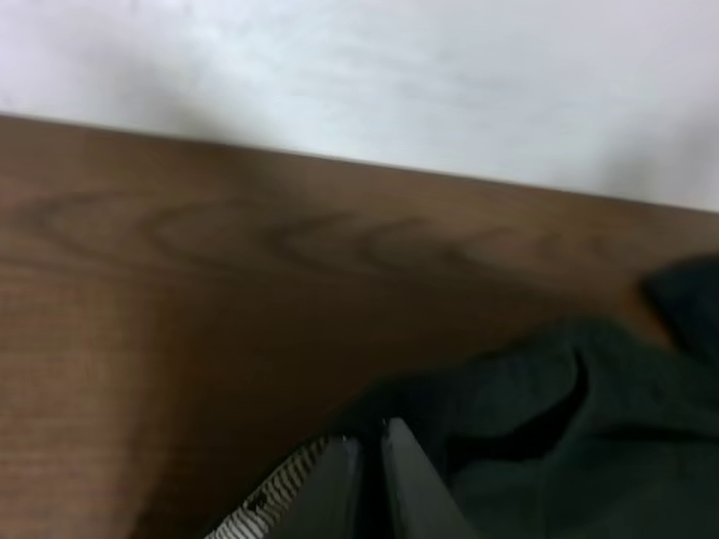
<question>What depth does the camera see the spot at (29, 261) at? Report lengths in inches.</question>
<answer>About 15.2 in</answer>
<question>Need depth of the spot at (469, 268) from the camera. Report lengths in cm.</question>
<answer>About 53.4 cm</answer>
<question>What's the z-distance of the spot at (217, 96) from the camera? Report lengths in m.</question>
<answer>About 0.425 m</answer>
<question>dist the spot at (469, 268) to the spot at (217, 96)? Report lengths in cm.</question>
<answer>About 30.6 cm</answer>
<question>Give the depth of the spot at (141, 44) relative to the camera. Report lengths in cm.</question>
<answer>About 37.1 cm</answer>
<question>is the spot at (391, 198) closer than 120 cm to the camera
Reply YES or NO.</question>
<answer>YES</answer>
